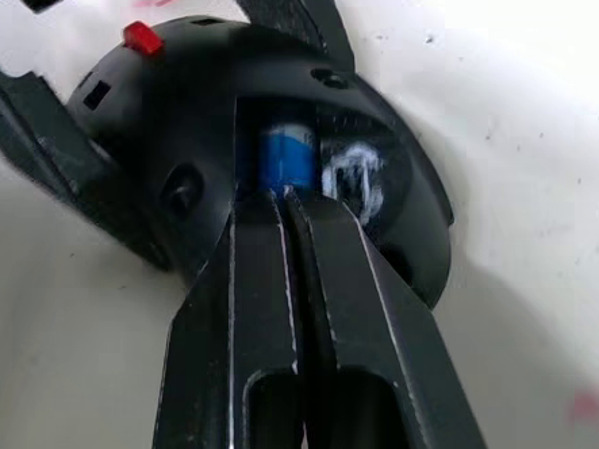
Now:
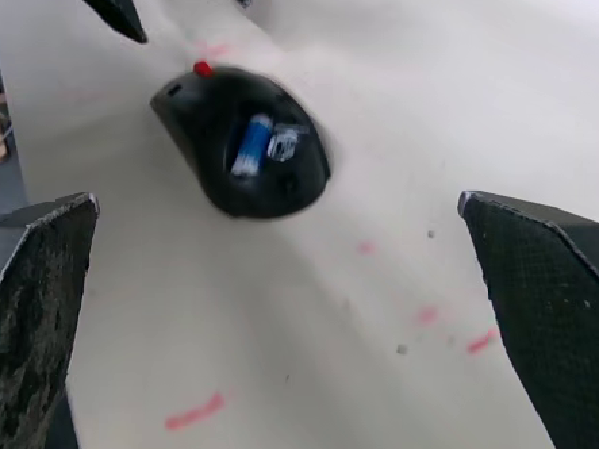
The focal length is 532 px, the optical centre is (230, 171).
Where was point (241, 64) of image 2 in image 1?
[216, 13]
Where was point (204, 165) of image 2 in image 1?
[190, 256]
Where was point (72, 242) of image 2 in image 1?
on the gripper
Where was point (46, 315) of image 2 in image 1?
on the gripper
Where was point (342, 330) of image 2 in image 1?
out of view
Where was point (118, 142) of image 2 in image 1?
[15, 209]
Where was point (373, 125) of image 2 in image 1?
[493, 82]
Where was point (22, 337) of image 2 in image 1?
on the gripper
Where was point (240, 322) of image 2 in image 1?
out of view
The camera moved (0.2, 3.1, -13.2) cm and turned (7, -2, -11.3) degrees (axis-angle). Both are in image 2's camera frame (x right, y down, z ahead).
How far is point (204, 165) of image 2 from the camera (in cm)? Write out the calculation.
Match in image 1: (190, 256)
Lens distortion: small
With the camera's turn undone = (190, 256) rotated by (-7, 2, 11.3) degrees = (185, 316)
Disparity in y = 316 - 165 = 151 px
Pixels from centre = 316 - 171 = 145 px
Depth = (focal length * move down - pixels from centre * move ahead) / disparity = (532 * 3.1 - 145 * (-13.2)) / 151 = (1649.2 - (-1914)) / 151 = 3563.2 / 151 = 23.6 cm
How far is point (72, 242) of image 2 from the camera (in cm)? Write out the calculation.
Match in image 1: it moves with the camera, so can't triangulate
Depth ≈ 9.0 cm
